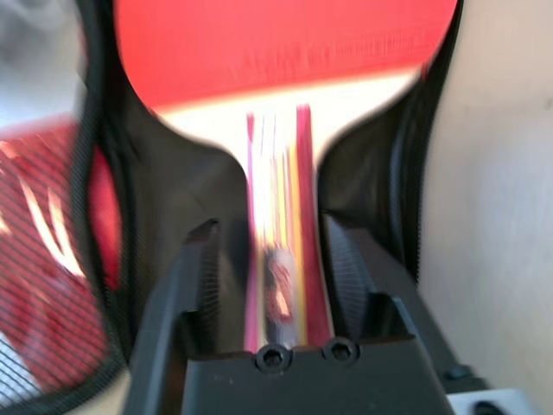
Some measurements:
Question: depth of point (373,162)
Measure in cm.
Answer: 14 cm

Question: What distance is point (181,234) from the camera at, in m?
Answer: 0.16 m

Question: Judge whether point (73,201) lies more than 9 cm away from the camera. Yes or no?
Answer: Yes

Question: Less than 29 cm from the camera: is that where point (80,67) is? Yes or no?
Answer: Yes

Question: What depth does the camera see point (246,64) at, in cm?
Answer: 13 cm

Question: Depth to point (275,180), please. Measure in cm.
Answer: 12 cm

